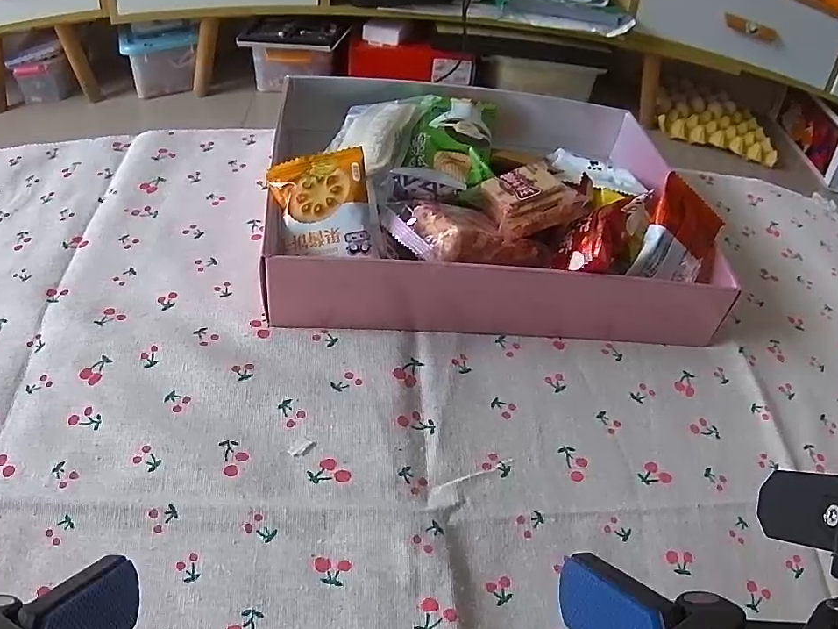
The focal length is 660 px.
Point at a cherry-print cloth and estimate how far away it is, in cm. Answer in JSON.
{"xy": [39, 375], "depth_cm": 29.9}
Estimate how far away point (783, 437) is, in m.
0.294
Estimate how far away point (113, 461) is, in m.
0.270
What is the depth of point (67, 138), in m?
1.047
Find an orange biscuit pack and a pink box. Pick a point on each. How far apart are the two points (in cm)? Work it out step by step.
Orange biscuit pack: at (322, 193), depth ~ 30.0 cm
Pink box: at (317, 292), depth ~ 30.0 cm
Gap across the image ~ 4.9 cm
Depth gap = 30.0 - 30.0 = 0.0 cm
Straight-line distance = sqrt(gap across the image**2 + depth gap**2) = sqrt(4.9**2 + 0.0**2) = 4.9 cm
